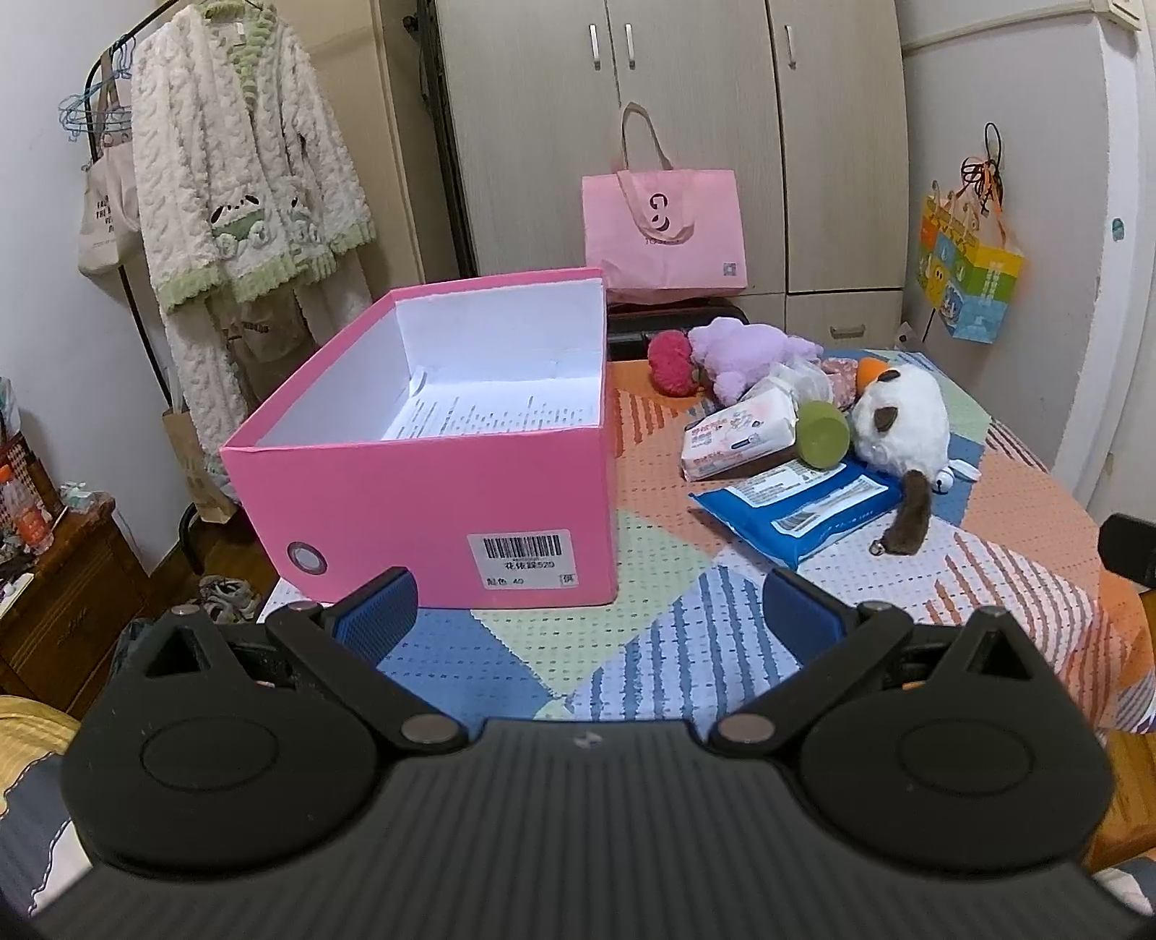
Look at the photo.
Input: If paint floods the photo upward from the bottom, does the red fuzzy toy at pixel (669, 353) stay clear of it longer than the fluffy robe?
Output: No
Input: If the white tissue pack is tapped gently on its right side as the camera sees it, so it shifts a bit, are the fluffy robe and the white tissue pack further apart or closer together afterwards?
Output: Closer together
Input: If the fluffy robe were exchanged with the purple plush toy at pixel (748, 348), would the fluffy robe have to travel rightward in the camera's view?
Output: Yes
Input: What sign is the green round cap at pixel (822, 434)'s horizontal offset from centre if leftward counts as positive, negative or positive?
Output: Negative
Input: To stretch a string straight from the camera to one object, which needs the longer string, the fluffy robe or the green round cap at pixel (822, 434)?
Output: The fluffy robe
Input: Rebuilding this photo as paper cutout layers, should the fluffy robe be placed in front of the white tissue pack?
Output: No
